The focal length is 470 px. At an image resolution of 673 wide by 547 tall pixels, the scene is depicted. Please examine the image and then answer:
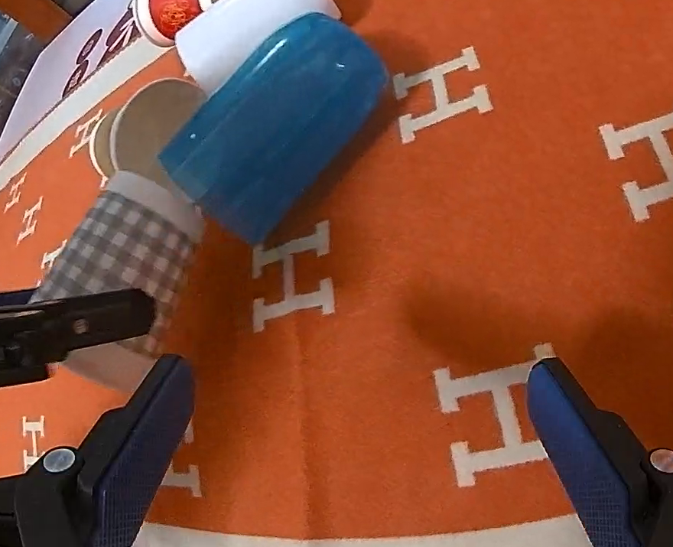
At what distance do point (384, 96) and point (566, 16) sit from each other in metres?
0.10

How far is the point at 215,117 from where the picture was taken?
7.64 inches

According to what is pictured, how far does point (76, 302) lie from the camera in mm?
152

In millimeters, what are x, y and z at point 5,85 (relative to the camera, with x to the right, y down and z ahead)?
(-1010, -542, 1072)

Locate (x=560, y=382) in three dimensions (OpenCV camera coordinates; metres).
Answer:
(0.052, 0.027, 0.100)

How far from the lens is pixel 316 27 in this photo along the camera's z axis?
0.19 metres

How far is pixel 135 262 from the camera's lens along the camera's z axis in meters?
0.18

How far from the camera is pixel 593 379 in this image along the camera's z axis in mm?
142

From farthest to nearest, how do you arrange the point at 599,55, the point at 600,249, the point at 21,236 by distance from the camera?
the point at 21,236 > the point at 599,55 > the point at 600,249

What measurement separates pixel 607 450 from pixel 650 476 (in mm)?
11

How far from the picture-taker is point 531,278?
165 mm

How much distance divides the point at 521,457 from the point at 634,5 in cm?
21.4

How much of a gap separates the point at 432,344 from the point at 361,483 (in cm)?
6.3

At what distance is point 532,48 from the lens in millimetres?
193

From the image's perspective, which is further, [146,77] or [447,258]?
[146,77]

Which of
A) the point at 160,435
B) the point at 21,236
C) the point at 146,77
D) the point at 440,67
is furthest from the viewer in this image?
the point at 21,236

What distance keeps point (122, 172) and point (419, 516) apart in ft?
0.61

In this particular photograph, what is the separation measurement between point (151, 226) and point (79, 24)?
0.72 metres

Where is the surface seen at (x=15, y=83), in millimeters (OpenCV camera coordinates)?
(-974, -547, 1081)

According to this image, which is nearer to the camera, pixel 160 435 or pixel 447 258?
pixel 160 435

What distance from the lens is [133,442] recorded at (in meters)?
0.09

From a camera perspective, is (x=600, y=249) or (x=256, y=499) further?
(x=256, y=499)

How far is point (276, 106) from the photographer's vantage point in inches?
7.49
